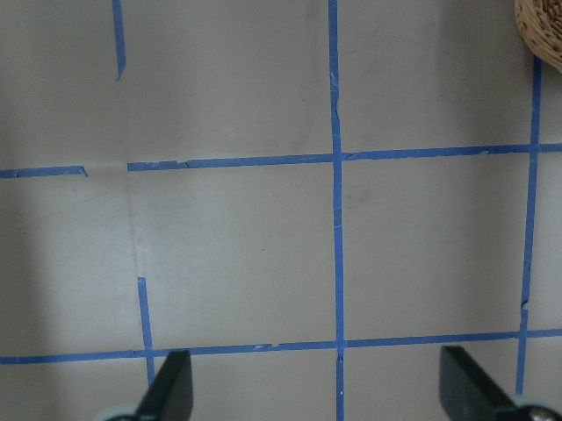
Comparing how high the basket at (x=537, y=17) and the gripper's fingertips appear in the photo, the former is higher.
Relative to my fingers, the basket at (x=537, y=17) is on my right.
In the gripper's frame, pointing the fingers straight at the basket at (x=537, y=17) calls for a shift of 24 centimeters to the right and 22 centimeters up.
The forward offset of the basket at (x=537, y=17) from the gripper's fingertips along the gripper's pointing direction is 26 centimeters.
